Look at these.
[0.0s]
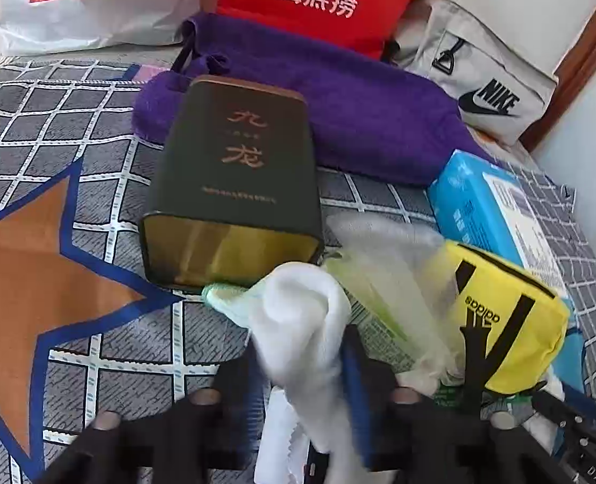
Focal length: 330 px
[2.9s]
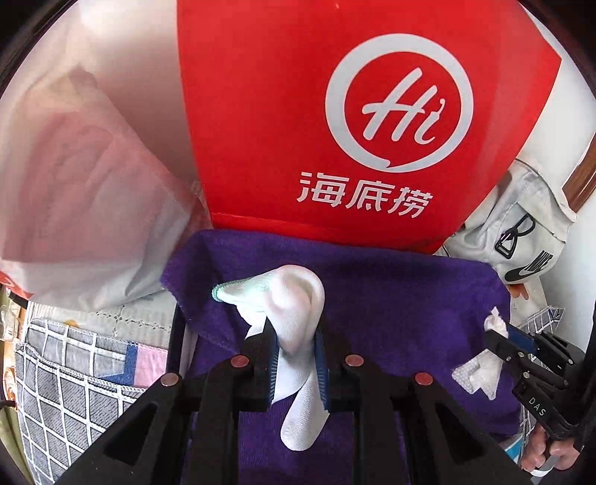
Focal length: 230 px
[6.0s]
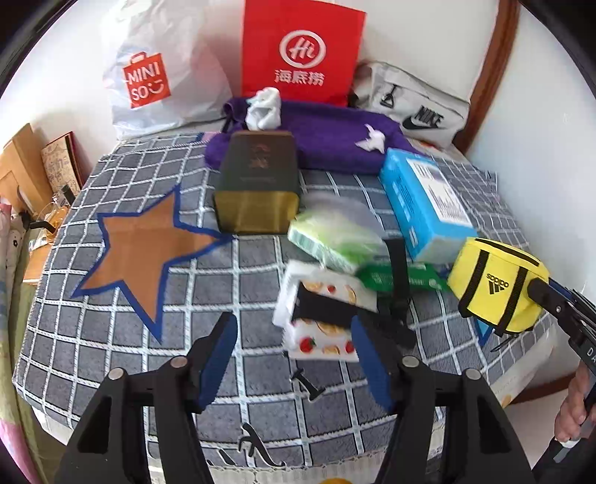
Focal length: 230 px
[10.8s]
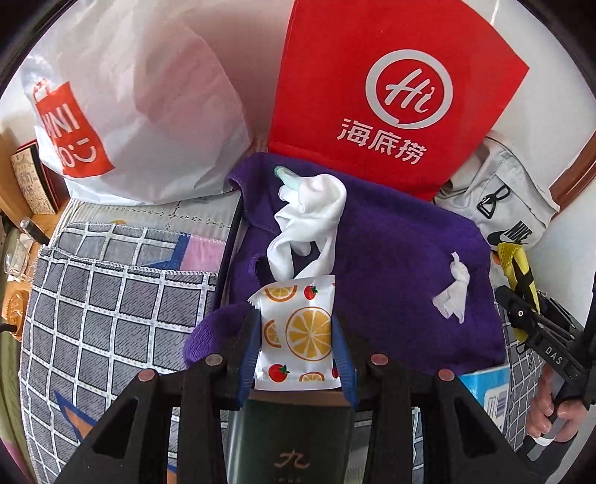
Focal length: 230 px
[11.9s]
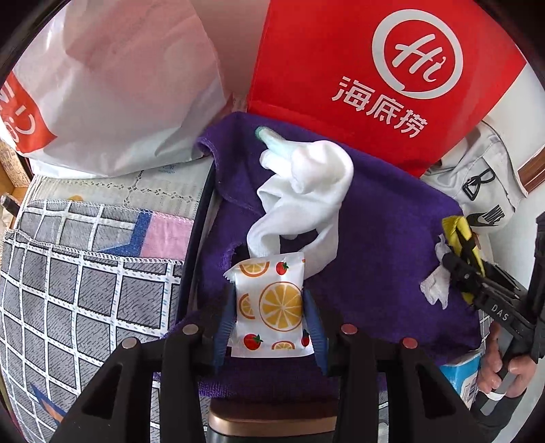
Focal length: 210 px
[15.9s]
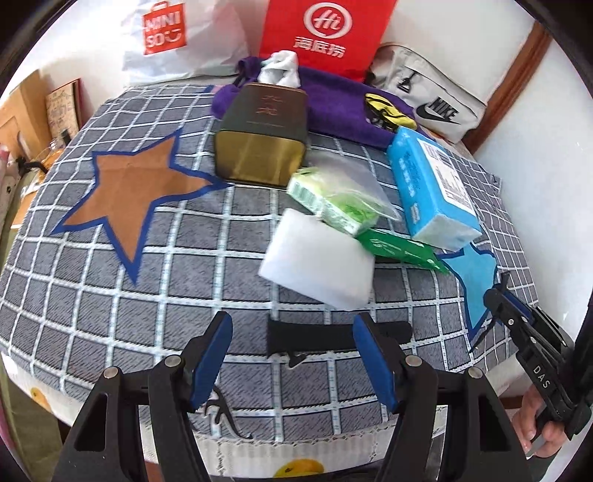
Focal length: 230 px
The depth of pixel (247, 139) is 16.6 centimeters.
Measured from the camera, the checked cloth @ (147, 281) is 15.0 centimeters away.
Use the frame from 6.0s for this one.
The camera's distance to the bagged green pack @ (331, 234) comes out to 19.6 centimeters.
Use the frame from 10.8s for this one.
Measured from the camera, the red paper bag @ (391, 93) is 14.7 centimeters away.
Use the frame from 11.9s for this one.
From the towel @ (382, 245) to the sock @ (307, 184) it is 12.6 centimeters.
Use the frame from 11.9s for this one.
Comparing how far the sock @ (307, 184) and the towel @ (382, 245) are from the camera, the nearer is the sock.
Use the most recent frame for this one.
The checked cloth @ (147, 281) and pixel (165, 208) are 6.9 centimeters apart.
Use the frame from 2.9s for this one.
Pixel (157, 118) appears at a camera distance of 15.1 centimeters.
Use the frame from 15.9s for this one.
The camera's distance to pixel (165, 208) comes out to 17.8 centimeters.
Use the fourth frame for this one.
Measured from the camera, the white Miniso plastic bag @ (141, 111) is 9.4 centimeters away.
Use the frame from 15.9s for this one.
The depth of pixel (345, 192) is 17.5 centimeters.
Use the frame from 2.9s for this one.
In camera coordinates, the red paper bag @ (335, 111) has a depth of 9.3 centimeters.
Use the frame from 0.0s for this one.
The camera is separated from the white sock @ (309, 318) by 10.6 centimeters.
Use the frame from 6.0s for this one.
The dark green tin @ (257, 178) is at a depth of 19.4 centimeters.
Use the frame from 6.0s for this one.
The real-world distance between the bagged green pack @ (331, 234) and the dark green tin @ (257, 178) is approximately 8.3 centimeters.
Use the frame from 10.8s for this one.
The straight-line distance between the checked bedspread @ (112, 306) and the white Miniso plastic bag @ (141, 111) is 16.7 centimeters.
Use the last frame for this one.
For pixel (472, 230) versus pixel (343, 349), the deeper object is pixel (472, 230).
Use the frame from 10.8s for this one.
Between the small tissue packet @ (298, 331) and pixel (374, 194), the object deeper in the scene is pixel (374, 194).
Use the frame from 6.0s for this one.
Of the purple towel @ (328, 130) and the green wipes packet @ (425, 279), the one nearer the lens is the green wipes packet.
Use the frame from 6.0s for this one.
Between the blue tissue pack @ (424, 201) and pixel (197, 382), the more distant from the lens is the blue tissue pack @ (424, 201).
